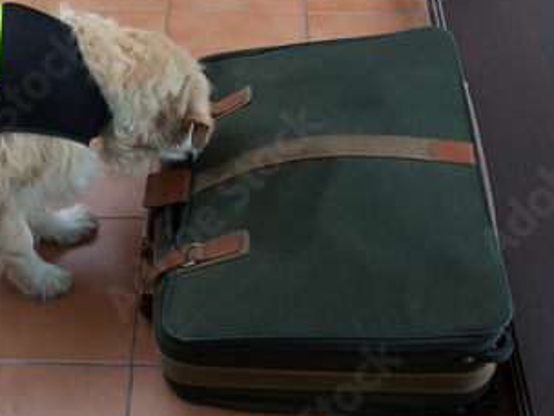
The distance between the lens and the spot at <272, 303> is 4.0 ft.
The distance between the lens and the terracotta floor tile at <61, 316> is 4.9 ft.
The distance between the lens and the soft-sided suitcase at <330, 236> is 4.1 ft.
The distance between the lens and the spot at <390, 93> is 4.5 ft.
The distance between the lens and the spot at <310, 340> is 4.0 ft.
